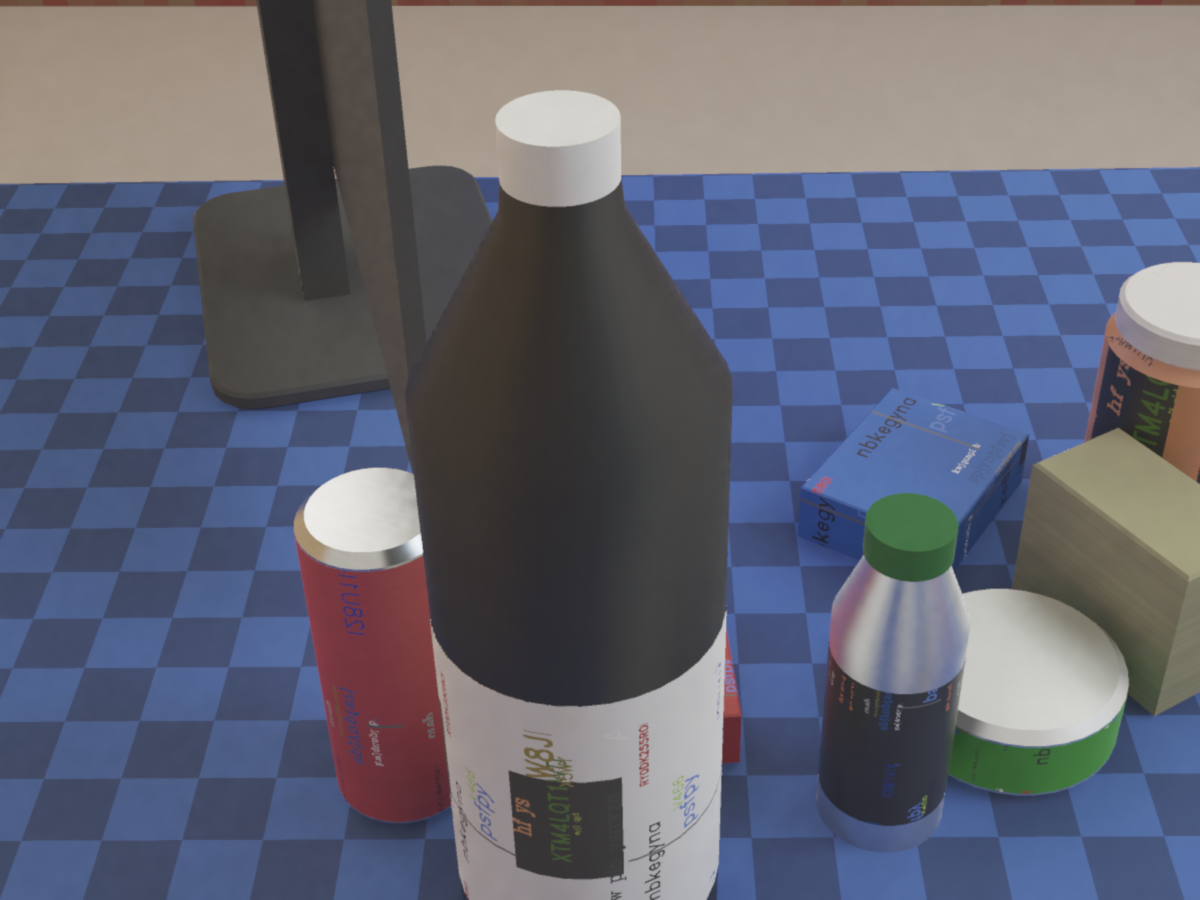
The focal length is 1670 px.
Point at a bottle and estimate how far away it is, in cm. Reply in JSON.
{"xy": [575, 534], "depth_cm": 42.2}
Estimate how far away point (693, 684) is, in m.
0.476
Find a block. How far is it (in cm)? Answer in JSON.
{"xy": [1121, 557], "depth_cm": 64.5}
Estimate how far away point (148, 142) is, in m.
2.903
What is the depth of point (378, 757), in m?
0.601
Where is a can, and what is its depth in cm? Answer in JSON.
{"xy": [374, 643], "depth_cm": 56.6}
